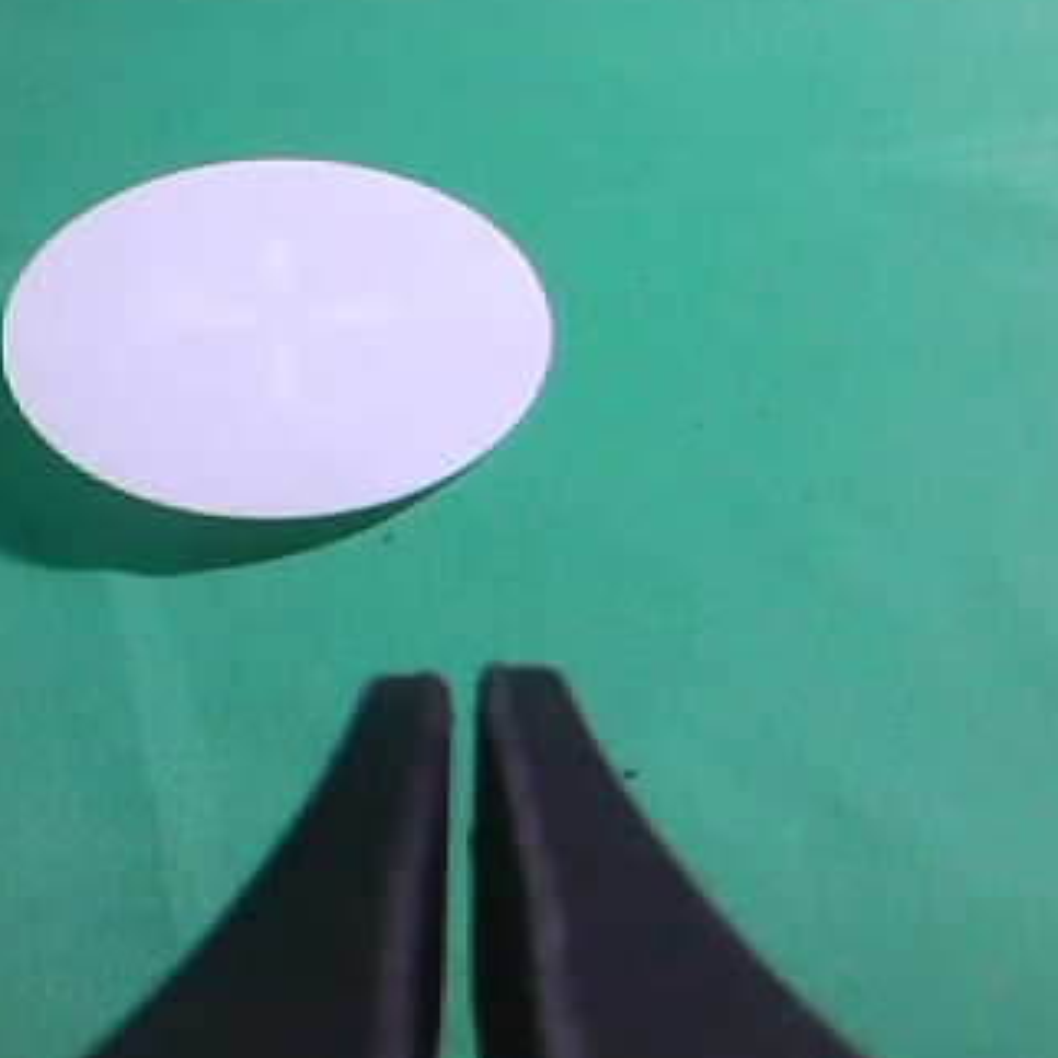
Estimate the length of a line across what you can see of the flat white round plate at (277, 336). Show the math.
Real size ~ 9.7 cm
Edge pixels: (4, 340), (553, 340)
Size in the image = 553 - 4 = 549 px
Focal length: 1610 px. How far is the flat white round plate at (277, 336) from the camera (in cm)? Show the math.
Distance from the camera = focal length * real size / size in the image = 1610 * 9.7 / 549 = 28.4 cm
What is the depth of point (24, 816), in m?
0.219
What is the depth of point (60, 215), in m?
0.332
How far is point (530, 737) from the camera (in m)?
0.104
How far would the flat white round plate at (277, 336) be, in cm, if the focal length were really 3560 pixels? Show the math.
Distance from the camera = focal length * real size / size in the image = 3560 * 9.7 / 549 = 62.9 cm
